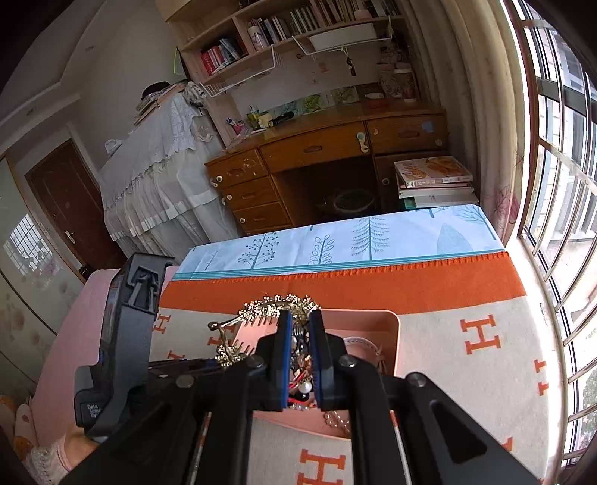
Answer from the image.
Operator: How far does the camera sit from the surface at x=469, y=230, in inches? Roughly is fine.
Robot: 11 inches
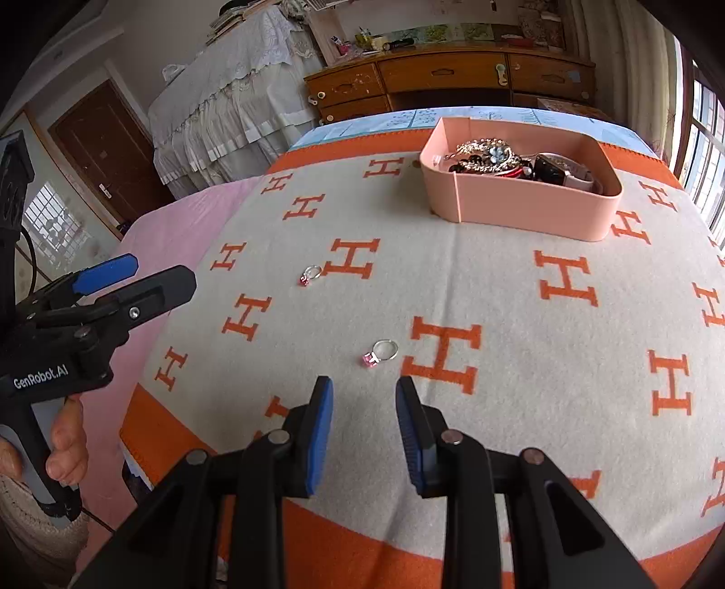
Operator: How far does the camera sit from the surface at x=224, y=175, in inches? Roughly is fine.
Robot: 54 inches
